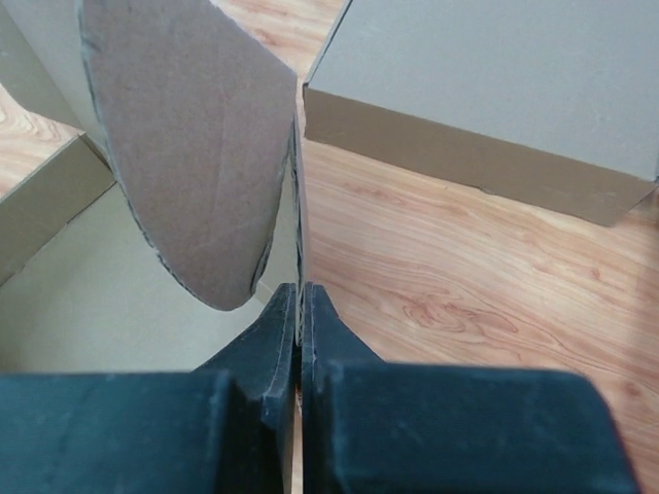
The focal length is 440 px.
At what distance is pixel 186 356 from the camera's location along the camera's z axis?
323 millimetres

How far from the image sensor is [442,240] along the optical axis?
36.1cm

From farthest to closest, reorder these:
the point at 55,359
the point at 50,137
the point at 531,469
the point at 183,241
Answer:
the point at 50,137 → the point at 55,359 → the point at 183,241 → the point at 531,469

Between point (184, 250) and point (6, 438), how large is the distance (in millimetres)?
81

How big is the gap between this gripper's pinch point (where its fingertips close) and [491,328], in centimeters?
23.3

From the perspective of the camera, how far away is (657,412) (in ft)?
1.014

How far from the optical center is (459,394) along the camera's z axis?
0.034m

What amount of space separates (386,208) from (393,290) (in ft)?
0.235

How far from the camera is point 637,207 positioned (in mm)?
366

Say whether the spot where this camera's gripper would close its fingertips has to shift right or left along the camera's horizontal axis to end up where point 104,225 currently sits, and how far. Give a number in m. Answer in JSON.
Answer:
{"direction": "left", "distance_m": 0.176}

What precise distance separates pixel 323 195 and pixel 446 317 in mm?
141

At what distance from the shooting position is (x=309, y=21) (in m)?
0.459

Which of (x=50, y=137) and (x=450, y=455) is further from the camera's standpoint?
(x=50, y=137)

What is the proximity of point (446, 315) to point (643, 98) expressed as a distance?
8.29 inches

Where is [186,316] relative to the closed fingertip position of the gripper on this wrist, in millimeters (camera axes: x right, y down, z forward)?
(-93, 36, 185)

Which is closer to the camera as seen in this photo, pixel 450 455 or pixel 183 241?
pixel 450 455

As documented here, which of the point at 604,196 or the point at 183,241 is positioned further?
the point at 604,196

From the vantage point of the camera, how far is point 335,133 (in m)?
0.384

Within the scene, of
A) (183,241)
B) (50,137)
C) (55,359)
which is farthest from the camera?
(50,137)

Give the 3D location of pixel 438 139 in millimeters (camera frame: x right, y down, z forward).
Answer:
(83, -83, 344)

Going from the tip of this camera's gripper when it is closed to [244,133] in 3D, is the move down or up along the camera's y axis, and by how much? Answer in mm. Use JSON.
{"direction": "up", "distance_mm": 47}

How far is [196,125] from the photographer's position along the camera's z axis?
3.86 inches

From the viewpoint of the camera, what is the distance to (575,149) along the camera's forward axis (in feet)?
1.040

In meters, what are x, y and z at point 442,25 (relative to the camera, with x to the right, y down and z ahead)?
(0.092, -0.182, 0.367)

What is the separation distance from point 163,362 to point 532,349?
27.0 centimetres

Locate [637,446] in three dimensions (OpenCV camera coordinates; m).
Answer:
(0.201, 0.130, 0.301)

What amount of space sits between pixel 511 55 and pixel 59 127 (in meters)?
0.417
